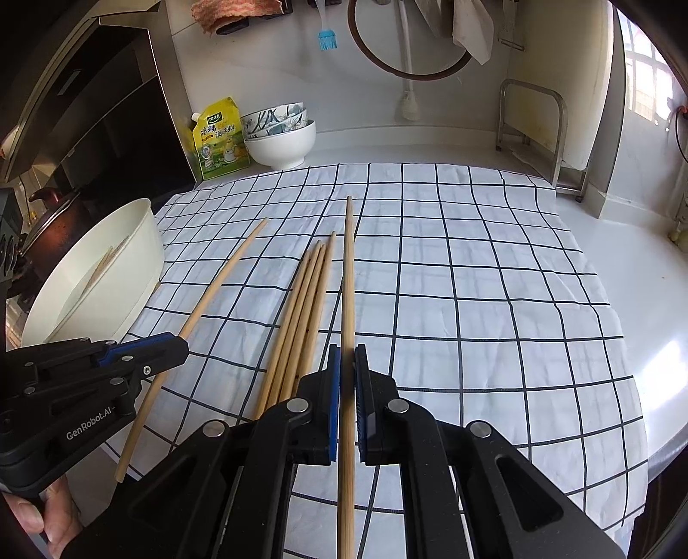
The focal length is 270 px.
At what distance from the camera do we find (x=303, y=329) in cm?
19.4

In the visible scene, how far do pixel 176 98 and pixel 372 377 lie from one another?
0.641 meters

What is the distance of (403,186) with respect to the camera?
0.323m

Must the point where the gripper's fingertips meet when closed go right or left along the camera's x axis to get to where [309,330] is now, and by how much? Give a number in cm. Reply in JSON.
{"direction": "left", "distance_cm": 2.8}

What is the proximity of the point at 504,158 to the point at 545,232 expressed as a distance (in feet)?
0.877

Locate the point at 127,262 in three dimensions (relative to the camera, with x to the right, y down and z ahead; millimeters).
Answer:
(-219, -32, 198)

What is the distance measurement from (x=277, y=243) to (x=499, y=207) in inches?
10.76

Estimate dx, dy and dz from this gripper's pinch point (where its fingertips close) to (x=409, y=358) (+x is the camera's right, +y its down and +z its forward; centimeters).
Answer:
(4.2, 0.7, 4.1)

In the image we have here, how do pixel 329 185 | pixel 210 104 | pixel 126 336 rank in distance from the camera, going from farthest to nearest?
1. pixel 210 104
2. pixel 329 185
3. pixel 126 336

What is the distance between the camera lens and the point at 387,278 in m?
0.222

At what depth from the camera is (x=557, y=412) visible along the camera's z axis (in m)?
0.120

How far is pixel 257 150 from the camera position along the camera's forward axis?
1.277ft

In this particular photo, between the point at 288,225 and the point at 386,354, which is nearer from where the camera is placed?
the point at 386,354

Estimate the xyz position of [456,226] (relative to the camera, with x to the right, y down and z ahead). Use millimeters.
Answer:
(119, -72, 260)

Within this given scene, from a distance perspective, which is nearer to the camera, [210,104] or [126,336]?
[126,336]

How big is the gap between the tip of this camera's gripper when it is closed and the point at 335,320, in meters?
0.073

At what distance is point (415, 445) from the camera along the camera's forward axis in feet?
0.197

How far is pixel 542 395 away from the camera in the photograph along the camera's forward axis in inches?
5.16

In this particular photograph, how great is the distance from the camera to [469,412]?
13.7cm

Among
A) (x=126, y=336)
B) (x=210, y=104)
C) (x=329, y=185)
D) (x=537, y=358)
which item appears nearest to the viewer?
(x=537, y=358)

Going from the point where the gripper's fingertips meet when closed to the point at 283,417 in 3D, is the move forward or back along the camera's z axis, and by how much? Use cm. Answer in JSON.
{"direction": "back", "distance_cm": 5.8}

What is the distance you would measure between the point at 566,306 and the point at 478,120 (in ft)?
1.455

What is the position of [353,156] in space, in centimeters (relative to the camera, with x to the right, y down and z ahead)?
(1.4, -25.5, 44.7)

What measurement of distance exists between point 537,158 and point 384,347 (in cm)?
47.2

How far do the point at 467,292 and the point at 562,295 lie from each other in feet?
0.319

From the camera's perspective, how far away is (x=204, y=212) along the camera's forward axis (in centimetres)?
37.4

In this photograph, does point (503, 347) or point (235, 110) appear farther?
point (235, 110)
